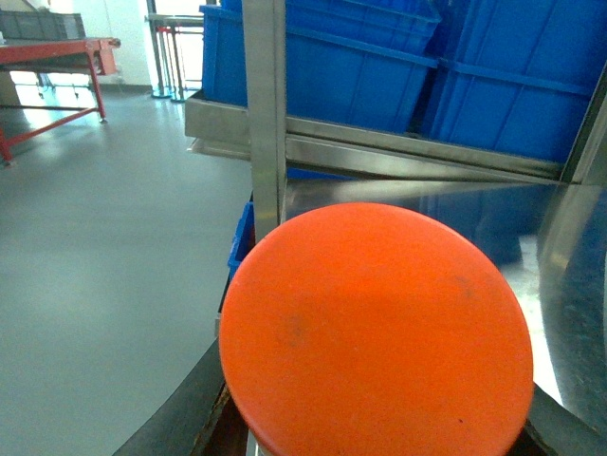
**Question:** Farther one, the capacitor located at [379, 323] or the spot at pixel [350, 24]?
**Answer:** the spot at pixel [350, 24]

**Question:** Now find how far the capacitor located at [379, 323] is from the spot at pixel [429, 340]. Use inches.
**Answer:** about 0.3 inches

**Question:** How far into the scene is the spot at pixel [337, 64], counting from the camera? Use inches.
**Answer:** about 29.7 inches

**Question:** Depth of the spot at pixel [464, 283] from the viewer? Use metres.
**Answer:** about 0.064 metres

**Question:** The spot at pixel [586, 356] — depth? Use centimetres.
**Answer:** about 35.8 centimetres

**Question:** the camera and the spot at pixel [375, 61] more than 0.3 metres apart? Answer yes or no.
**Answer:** yes

